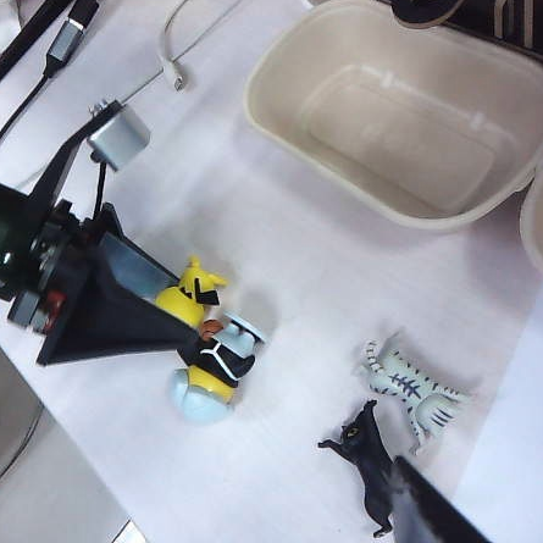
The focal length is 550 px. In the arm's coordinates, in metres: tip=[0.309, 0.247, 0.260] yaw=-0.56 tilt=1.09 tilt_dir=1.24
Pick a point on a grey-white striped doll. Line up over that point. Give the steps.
Grey-white striped doll: pixel (409, 391)
Spot straight below the gripper: (396, 521)
Offset right in the image ≈ 0.017 m
Offset up in the image ≈ 0.060 m
Image right, in the arm's axes = (cos(yaw), sin(yaw)) = (cos(-0.56), sin(-0.56)) = (0.847, -0.531)
Image up, in the arm's axes = (-sin(yaw), cos(yaw)) = (0.531, 0.847)
Move = offset right × image right + offset up × image up = 0.017 × (0.847, -0.531) + 0.060 × (0.531, 0.847) = (0.046, 0.042) m
New position = tip + move = (0.309, 0.247) + (0.046, 0.042) = (0.355, 0.289) m
Distance to move = √(0.046² + 0.042²) = 0.062 m
Lined up before moving (within 0.02 m)? 0.062 ≥ 0.02, so no
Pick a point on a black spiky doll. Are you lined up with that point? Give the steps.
Black spiky doll: pixel (370, 458)
Spot straight below the gripper: (396, 521)
Offset right in the image ≈ -0.007 m
Offset up in the image ≈ 0.028 m
Image right, in the arm's axes = (cos(yaw), sin(yaw)) = (cos(-0.56), sin(-0.56)) = (0.847, -0.531)
Image up, in the arm's axes = (-sin(yaw), cos(yaw)) = (0.531, 0.847)
Move = offset right × image right + offset up × image up = -0.007 × (0.847, -0.531) + 0.028 × (0.531, 0.847) = (0.009, 0.027) m
New position = tip + move = (0.309, 0.247) + (0.009, 0.027) = (0.318, 0.274) m
Distance to move = √(0.009² + 0.027²) = 0.028 m
Lined up (within 0.02 m)? 0.028 ≥ 0.02, so no
